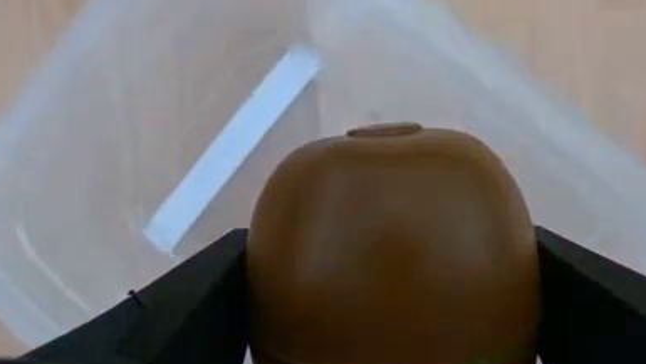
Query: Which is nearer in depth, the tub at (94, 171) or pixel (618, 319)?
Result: pixel (618, 319)
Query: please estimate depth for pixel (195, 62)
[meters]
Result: 0.182 m
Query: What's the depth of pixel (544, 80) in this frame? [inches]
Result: 6.8 in
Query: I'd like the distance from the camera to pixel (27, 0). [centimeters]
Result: 18.8 cm
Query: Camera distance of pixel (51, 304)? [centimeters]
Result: 18.7 cm
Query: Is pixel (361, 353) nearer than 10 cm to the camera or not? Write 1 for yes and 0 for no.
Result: 1
